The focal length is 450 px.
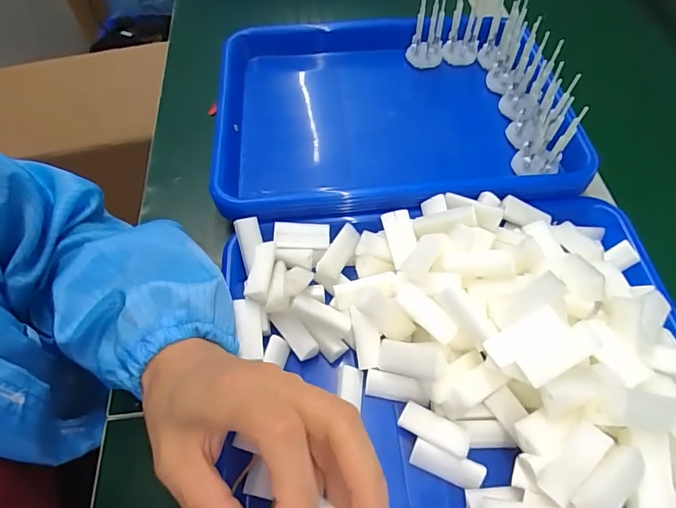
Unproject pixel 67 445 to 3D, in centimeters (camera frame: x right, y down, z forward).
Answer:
(-17.3, 12.2, 28.8)

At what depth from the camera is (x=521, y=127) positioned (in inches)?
16.16

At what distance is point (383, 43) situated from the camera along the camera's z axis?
0.50 meters

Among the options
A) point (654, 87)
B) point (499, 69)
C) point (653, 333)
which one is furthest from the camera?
point (654, 87)

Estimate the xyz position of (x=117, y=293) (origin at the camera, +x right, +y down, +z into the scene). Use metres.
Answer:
(-0.132, 0.024, 0.270)

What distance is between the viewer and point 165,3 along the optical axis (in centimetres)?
110.3

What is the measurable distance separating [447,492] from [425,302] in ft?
0.40

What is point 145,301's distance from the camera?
263mm

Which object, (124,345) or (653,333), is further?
(653,333)

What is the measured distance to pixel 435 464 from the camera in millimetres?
290

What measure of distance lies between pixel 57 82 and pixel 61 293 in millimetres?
686

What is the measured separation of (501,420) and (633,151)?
1956 mm

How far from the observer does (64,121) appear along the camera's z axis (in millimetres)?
843

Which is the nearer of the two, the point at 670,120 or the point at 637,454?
the point at 637,454

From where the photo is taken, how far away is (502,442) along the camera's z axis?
29.7 centimetres

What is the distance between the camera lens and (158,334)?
257 mm

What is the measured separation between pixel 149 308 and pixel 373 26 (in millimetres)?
385

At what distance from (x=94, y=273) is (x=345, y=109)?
344 millimetres

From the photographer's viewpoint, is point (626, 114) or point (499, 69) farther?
point (626, 114)

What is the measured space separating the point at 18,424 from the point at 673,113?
6.851 feet

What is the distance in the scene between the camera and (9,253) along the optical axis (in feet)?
0.93

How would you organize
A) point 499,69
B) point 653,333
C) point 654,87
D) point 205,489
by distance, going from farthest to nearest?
1. point 654,87
2. point 499,69
3. point 653,333
4. point 205,489

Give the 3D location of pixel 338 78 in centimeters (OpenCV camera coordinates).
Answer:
(0.1, -20.0, 51.6)
